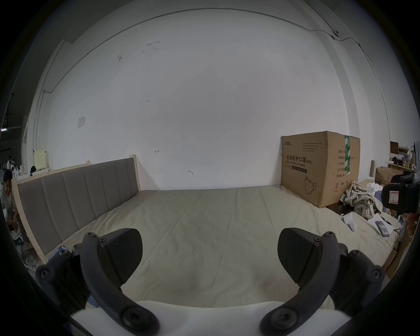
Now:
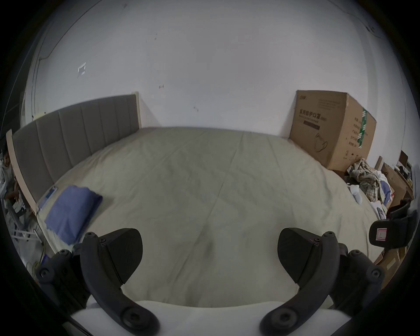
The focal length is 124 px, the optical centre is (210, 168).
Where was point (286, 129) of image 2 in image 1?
[276, 176]
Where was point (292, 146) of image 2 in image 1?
[284, 193]
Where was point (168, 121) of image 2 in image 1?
[165, 184]
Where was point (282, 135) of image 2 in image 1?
[274, 183]
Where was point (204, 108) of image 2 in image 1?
[198, 170]
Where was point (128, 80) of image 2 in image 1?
[125, 142]
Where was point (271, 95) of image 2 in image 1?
[257, 149]
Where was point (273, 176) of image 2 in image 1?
[267, 236]
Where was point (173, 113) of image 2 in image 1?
[170, 177]
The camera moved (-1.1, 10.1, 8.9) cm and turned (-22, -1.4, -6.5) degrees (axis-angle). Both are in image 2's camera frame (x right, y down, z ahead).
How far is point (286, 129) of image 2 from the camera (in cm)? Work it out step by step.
In image 1: (276, 176)
Lens distortion: too large to triangulate
Depth by eye: about 102.7 cm
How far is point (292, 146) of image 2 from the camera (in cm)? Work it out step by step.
In image 1: (284, 193)
Lens distortion: too large to triangulate
Depth by eye: about 81.9 cm
